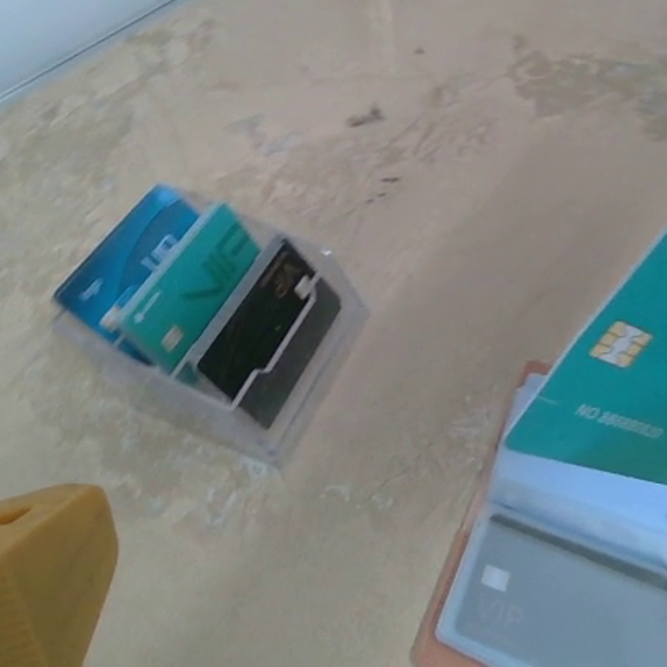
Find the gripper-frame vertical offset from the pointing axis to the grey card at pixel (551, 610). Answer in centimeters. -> Down: 17.6 cm.
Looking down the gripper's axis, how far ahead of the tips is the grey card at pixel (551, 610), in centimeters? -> 10.9 cm.
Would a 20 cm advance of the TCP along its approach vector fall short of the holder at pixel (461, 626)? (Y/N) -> N.
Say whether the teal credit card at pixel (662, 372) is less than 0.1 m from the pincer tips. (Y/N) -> Y.
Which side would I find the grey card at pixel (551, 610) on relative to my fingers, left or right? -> Right.
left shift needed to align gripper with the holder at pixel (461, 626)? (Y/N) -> N.
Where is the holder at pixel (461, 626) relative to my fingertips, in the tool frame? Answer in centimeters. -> Right: 1.9 cm, then down: 18.1 cm, then forward: 10.5 cm.
